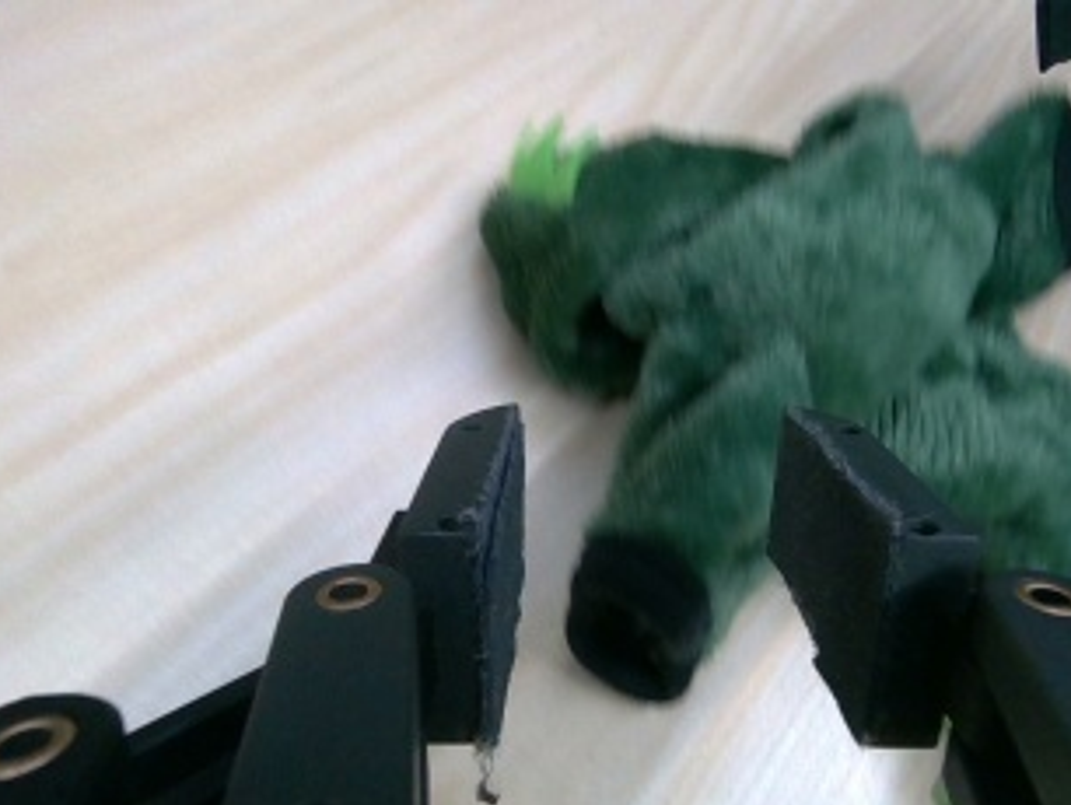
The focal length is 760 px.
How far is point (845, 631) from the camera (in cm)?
8.1
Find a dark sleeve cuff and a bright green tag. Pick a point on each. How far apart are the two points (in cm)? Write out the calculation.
Dark sleeve cuff: at (638, 614), depth ≈ 14.1 cm
Bright green tag: at (547, 162), depth ≈ 23.0 cm
Gap across the image ≈ 11.6 cm
Depth gap = 23.0 - 14.1 = 8.9 cm
Distance = sqrt(gap across the image^2 + depth gap^2) = sqrt(11.6^2 + 8.9^2) = 14.6 cm
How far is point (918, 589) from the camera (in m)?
0.071
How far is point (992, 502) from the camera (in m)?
0.164
